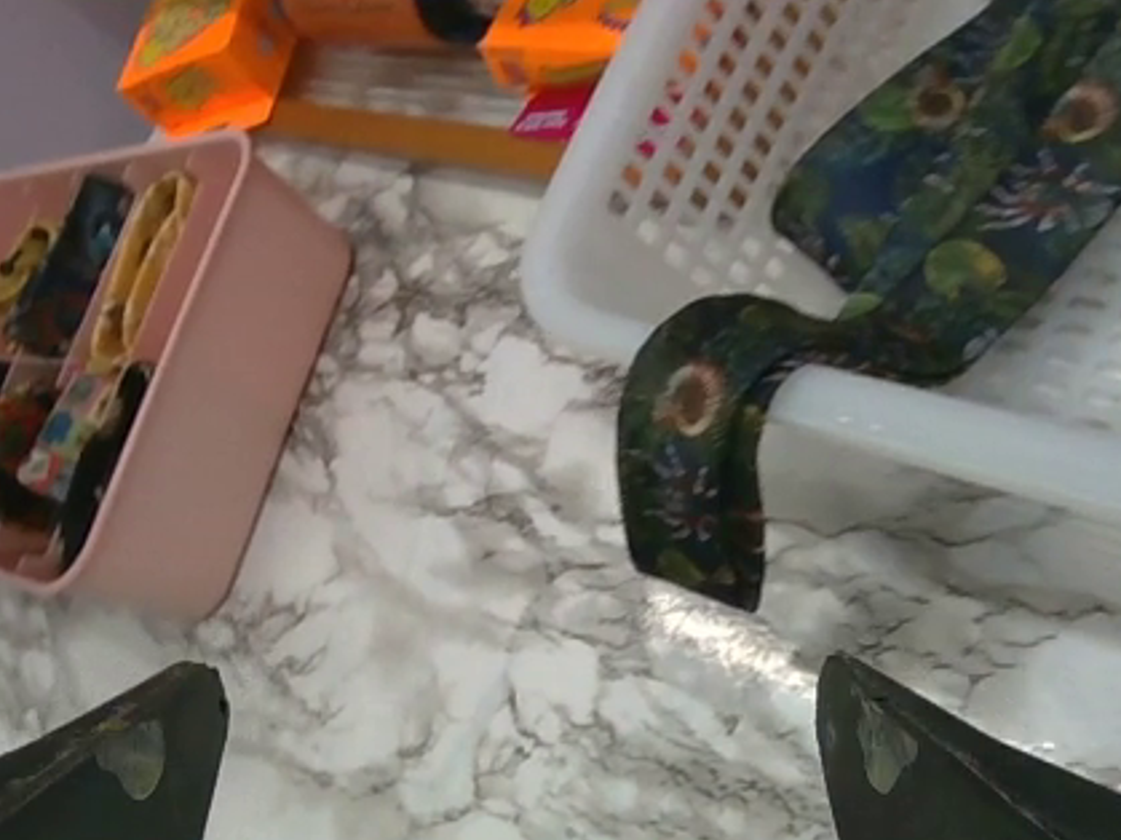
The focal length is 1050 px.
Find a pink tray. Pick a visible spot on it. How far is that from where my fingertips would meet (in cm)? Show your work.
Where the fingertips would meet: pixel (515, 682), depth ~ 14.9 cm
Pink tray: pixel (239, 317), depth ~ 49.2 cm
Ahead = object depth - fingertip depth = 49.2 - 14.9 = 34.3 cm
Right of the fingertips ~ -14.4 cm
Down from the fingertips ~ -12.6 cm
Straight-line distance = sqrt(ahead**2 + right**2 + down**2) = sqrt(34.3**2 + (-14.4)**2 + (-12.6)**2) = 39.3 cm
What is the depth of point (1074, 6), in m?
0.307
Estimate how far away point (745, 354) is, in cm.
25.4
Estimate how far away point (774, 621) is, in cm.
35.2
